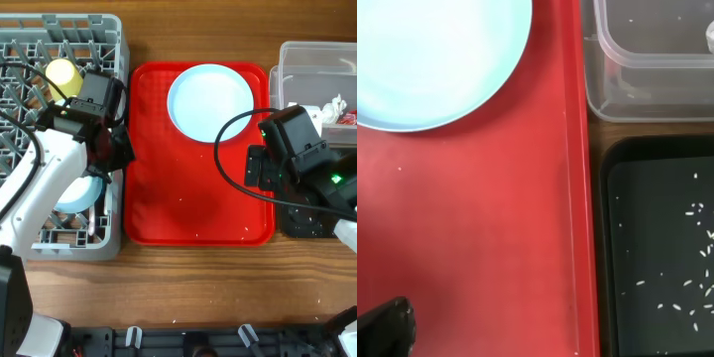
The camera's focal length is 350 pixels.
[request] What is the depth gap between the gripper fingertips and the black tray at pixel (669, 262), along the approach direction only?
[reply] 0.141m.
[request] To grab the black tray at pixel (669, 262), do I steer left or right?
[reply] Right.
